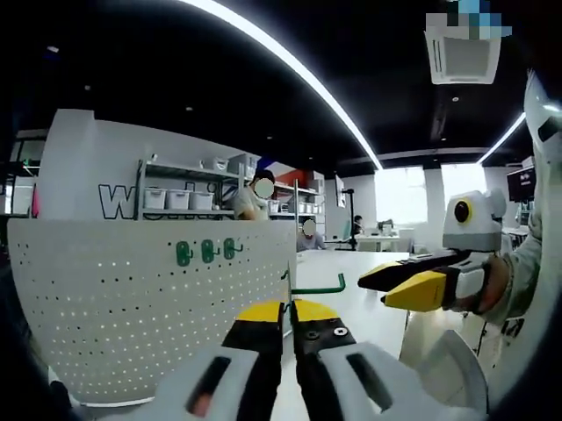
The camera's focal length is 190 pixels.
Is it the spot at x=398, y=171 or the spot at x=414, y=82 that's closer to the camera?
The spot at x=414, y=82
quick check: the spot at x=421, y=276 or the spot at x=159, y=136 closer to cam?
The spot at x=421, y=276
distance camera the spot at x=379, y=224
12 ft
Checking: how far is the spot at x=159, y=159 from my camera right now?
7 ft
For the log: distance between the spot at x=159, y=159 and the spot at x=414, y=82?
13 ft
